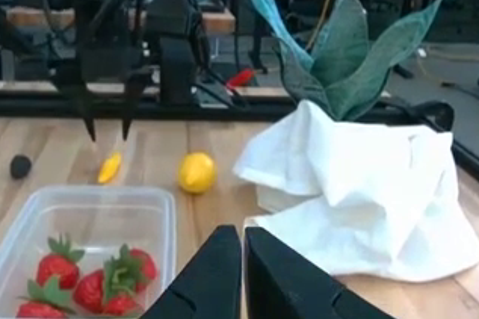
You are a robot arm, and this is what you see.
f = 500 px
Relative to the yellow lemon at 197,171, does the strawberry at 59,263 belong to the foreground or the background of the shot?
A) the background
B) the foreground
B) the foreground
If the camera fired its flash, would the yellow lemon catch less of that light than the strawberry at 59,263?
A) yes
B) no
A) yes
Printing this photo line by line beginning at the top, would the strawberry at 59,263 start printing later than the yellow lemon?
A) no
B) yes
B) yes
If only the right half of the picture were blacked out, would the strawberry at 59,263 be mostly blacked out too?
A) no
B) yes
A) no
Which is nearer the left edge of the frame, the strawberry at 59,263 or the yellow lemon?
A) the yellow lemon
B) the strawberry
B) the strawberry
Working up from the photo's lower edge, would the strawberry at 59,263 be met sooner than the yellow lemon?
A) no
B) yes
B) yes
